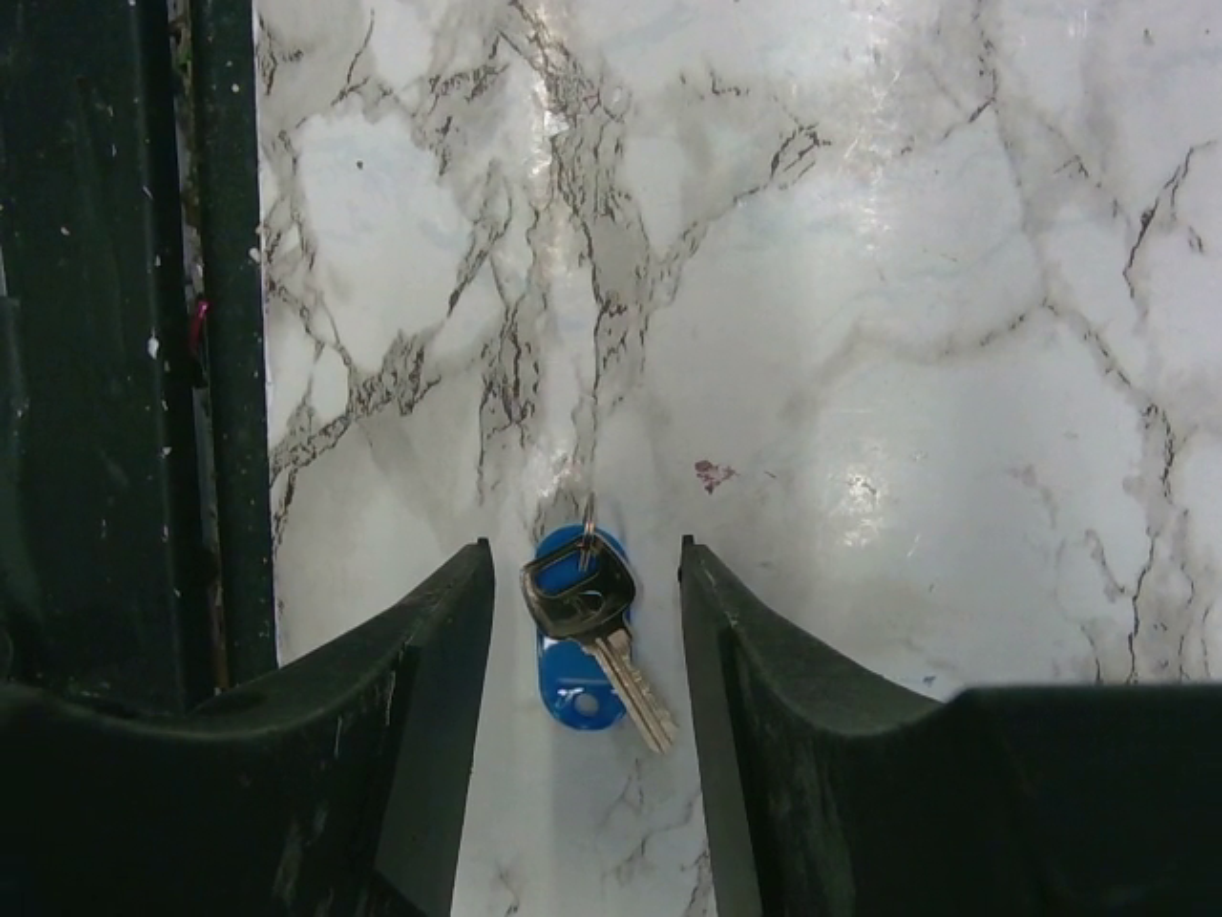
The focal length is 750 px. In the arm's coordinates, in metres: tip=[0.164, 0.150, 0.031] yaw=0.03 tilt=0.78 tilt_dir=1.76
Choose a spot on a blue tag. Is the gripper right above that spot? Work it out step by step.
Blue tag: at (569, 690)
Where the gripper would land: (603, 540)
Offset right in the picture ≈ -0.008 m
Offset up in the picture ≈ -0.035 m
Picture right, in the arm's axes = (cos(yaw), sin(yaw)) = (cos(0.03), sin(0.03)) = (1.000, 0.030)
Picture up, in the arm's axes = (-sin(yaw), cos(yaw)) = (-0.030, 1.000)
Move = offset right * picture right + offset up * picture up = -0.008 * (1.000, 0.030) + (-0.035) * (-0.030, 1.000) = (-0.007, -0.035) m
Target = tip + move = (0.164, 0.150) + (-0.007, -0.035) = (0.157, 0.115) m
Distance to move = sqrt((-0.007)^2 + (-0.035)^2) = 0.036 m
Lined up (within 0.02 m)? 0.036 >= 0.02, so no
